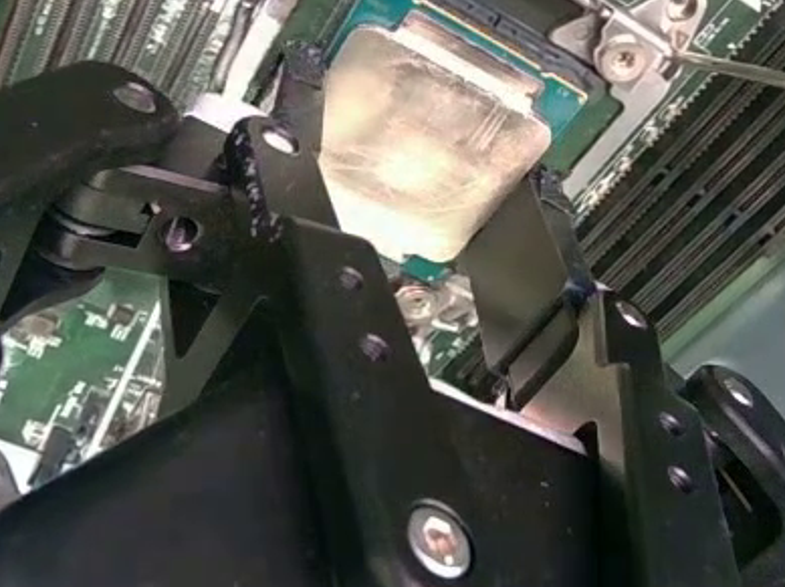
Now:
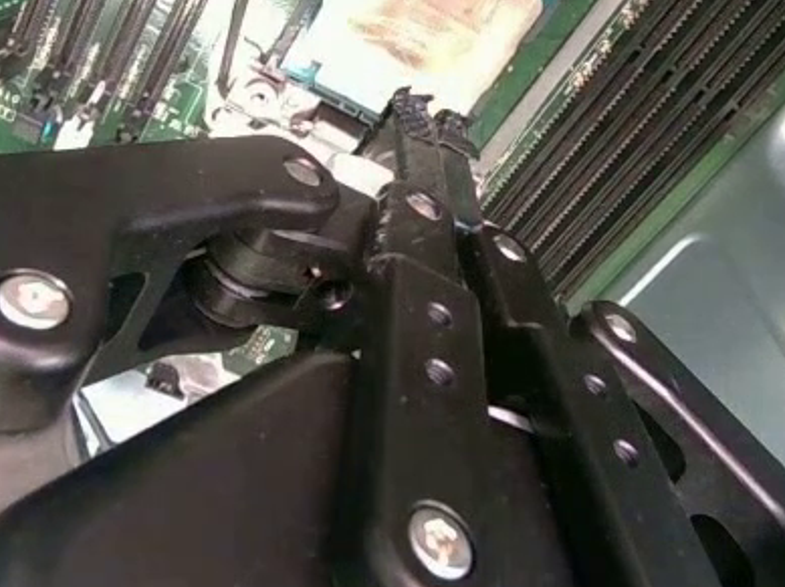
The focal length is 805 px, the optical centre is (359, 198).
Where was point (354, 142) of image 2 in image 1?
hidden
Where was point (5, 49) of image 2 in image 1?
out of view
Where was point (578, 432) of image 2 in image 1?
on the gripper
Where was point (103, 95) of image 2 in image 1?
hidden
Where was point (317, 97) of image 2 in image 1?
hidden
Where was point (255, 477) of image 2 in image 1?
on the gripper
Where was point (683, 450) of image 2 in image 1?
on the gripper
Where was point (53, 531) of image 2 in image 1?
on the gripper
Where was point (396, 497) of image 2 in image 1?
on the gripper
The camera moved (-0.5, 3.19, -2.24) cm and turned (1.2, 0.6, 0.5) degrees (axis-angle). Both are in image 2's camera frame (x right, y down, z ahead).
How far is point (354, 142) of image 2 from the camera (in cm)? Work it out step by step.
In image 1: hidden, so can't triangulate
Estimated depth: about 19.6 cm
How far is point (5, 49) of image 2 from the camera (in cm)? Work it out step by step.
In image 1: out of view, so can't triangulate
Estimated depth: about 17.8 cm
